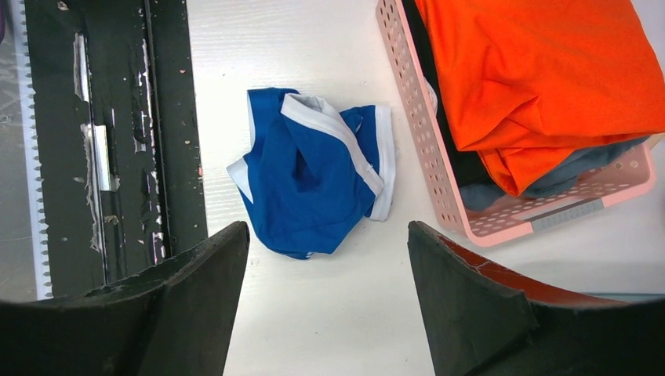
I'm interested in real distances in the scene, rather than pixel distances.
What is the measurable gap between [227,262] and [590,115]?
1.130ft

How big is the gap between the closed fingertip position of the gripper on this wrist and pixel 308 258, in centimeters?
23.9

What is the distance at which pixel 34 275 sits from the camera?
1.130 feet

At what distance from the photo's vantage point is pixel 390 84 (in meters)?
0.396

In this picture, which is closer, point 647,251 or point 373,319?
point 373,319

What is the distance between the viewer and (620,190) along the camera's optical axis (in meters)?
0.332

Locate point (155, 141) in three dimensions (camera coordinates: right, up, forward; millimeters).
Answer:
(-191, 52, 367)

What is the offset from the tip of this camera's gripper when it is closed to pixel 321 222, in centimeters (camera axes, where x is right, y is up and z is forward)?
(-0.8, -1.5, 17.8)

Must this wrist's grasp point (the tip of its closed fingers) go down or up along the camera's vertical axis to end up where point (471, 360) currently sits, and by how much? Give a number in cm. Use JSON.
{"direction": "down", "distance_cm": 2.6}

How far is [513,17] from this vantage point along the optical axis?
308 mm

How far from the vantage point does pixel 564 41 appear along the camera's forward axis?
0.301 metres

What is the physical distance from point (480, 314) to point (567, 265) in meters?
0.428

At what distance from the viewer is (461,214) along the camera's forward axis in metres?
0.312

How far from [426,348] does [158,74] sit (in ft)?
1.427

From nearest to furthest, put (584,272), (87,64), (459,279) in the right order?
(459,279) < (87,64) < (584,272)

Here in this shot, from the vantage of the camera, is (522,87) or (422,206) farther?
(422,206)

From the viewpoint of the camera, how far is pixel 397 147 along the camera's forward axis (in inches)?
15.51

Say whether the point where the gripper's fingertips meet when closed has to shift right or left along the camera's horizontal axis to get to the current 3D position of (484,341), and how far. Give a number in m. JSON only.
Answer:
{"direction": "right", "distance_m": 0.036}

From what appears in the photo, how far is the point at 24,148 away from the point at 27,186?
0.040 meters

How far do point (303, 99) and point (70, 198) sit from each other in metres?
0.264

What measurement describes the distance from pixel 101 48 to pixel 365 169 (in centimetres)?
30.9

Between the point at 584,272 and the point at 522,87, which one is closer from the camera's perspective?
the point at 522,87

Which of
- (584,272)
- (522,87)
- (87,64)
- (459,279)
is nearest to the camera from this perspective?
(459,279)

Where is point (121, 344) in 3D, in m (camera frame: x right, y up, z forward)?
(-0.038, -0.028, 0.060)

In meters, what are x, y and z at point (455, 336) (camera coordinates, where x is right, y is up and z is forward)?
(0.035, -0.041, 0.094)

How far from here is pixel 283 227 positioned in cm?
33.0

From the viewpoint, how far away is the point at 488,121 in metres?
0.301
